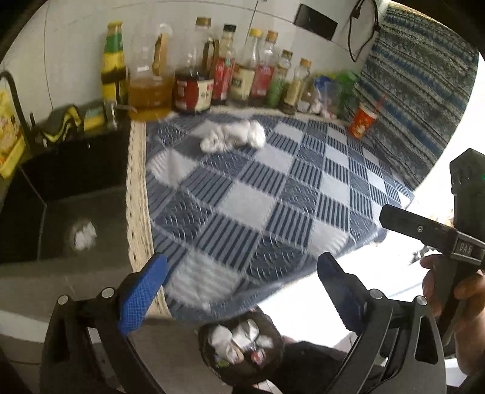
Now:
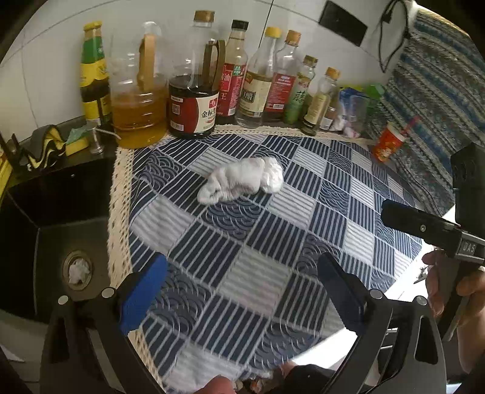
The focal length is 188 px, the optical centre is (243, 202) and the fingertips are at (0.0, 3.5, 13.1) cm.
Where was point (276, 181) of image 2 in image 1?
[260, 139]
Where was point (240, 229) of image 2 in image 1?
[233, 169]
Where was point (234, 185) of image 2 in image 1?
[228, 137]
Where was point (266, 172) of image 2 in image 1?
[252, 131]
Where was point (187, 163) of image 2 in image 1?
[189, 129]
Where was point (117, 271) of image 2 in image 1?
[134, 199]
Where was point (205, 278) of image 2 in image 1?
[206, 200]
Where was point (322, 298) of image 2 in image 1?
[305, 223]
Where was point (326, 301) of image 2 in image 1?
[309, 226]
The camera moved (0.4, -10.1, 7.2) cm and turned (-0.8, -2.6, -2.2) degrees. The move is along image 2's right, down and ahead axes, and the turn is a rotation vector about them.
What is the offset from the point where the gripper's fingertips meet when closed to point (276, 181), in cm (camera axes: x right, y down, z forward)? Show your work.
Same point in image 1: (260, 139)
Lens distortion: too large to triangulate
Depth by eye ≈ 28.5 cm
Right of the camera = (x - centre x) · depth / focal length = (276 - 243) · 28.5 / 188 = 5.0 cm
Down from the camera = (y - centre y) · depth / focal length = (181 - 202) · 28.5 / 188 = -3.2 cm
From the fingertips = (right, down, depth) - fingertips = (5.0, -3.2, 28.5) - (0.0, 3.5, 13.1) = (5.0, -6.7, 15.4) cm
Between the fingers? no
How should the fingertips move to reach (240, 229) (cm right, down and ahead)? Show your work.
Same point in image 1: (233, 169)
Lens distortion: small
Without the rotation = (233, 169) rotated by (0.8, 2.6, 2.2) degrees = (243, 166)
Disparity in y = 166 - 229 = -63 px
Pixels from centre = 166 - 202 = -36 px
Depth = (focal length · move down - pixels from centre · move ahead) / disparity = (188 · (-10.1) - (-36) · 7.2) / (-63) = (-1898.8 - (-259.2)) / (-63) = -1639.6 / (-63) = 26.0 cm
Right of the camera = (x - centre x) · depth / focal length = (240 - 243) · 26.0 / 188 = -0.4 cm
Down from the camera = (y - centre y) · depth / focal length = (229 - 202) · 26.0 / 188 = 3.7 cm
From the fingertips = (right, down, depth) - fingertips = (-0.4, 3.7, 26.0) - (0.0, 3.5, 13.1) = (-0.4, 0.2, 12.9) cm
Between the fingers? no
